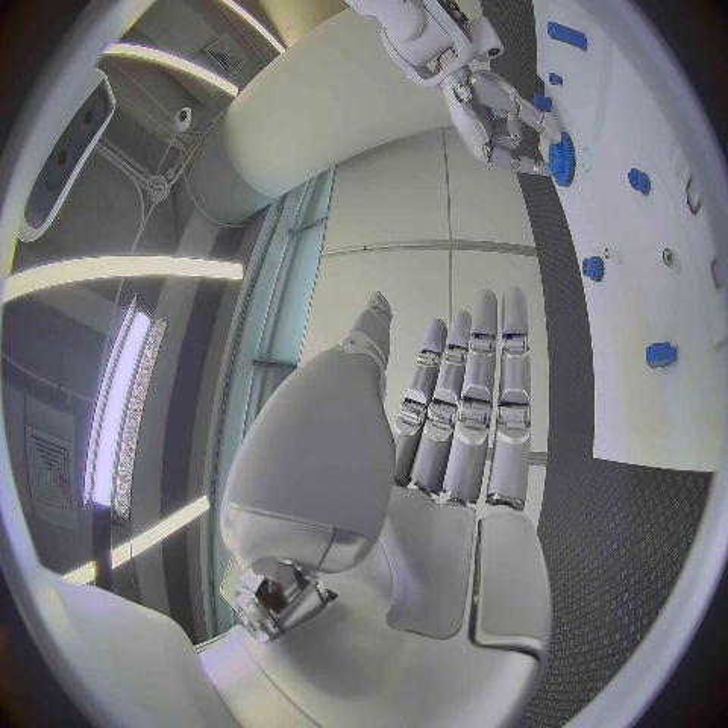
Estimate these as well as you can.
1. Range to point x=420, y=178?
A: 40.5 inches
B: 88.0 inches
A: 40.5 inches
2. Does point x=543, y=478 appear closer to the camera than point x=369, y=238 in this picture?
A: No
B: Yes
B: Yes
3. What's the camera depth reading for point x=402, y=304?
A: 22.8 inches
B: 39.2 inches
B: 39.2 inches
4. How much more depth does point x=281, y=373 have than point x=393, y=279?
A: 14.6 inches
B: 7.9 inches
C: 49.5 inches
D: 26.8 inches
D: 26.8 inches
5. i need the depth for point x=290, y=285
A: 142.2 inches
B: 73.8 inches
B: 73.8 inches
